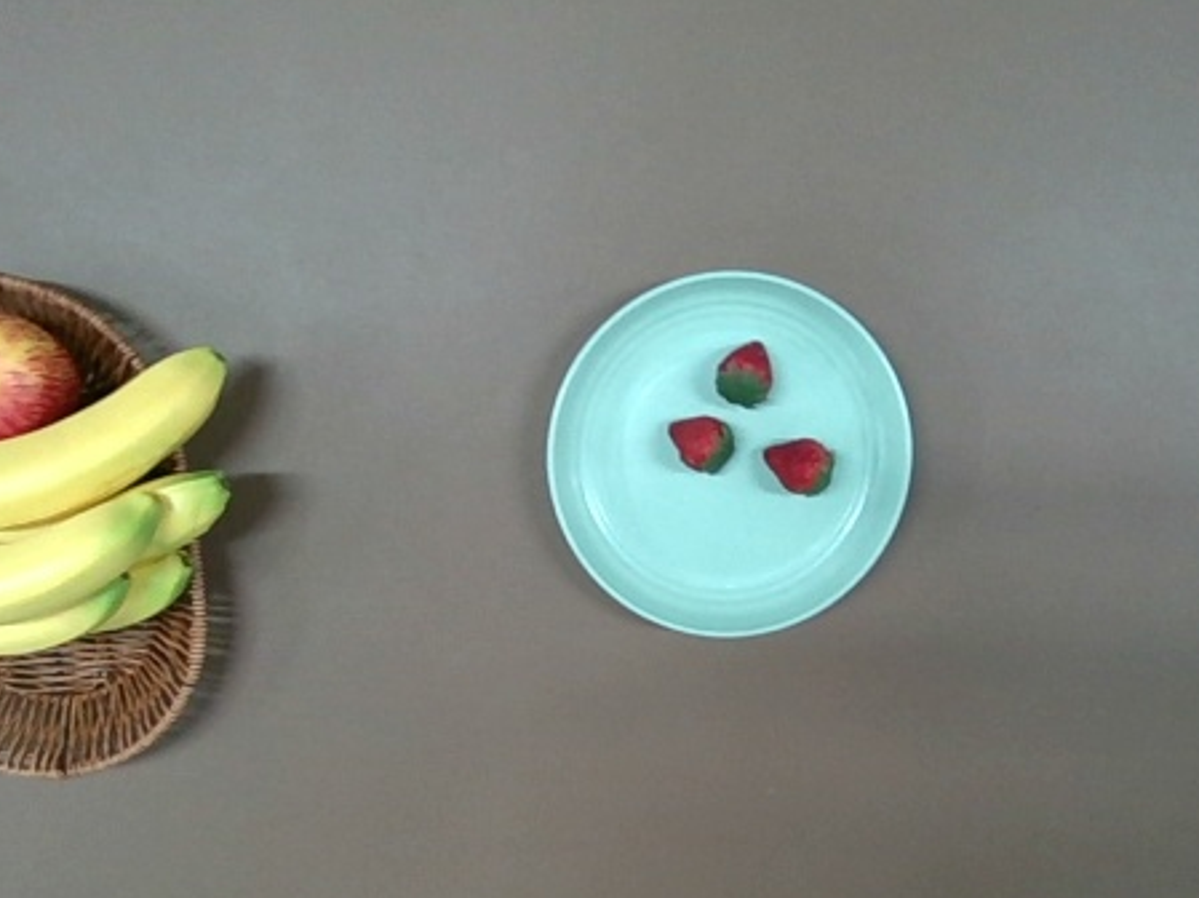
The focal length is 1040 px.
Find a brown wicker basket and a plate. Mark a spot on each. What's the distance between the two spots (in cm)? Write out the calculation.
Brown wicker basket: pixel (54, 720), depth ≈ 60.2 cm
Plate: pixel (692, 551), depth ≈ 59.4 cm
Difference in the image plane ≈ 38.6 cm
Depth difference = 60.2 - 59.4 = 0.8 cm
Distance = √(difference in the image plane² + depth difference²) = √(38.6² + 0.8²) = 38.6 cm
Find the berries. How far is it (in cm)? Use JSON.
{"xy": [706, 444], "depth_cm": 55.4}
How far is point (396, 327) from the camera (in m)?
0.57
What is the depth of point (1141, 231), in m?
0.56
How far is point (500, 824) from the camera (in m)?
0.64
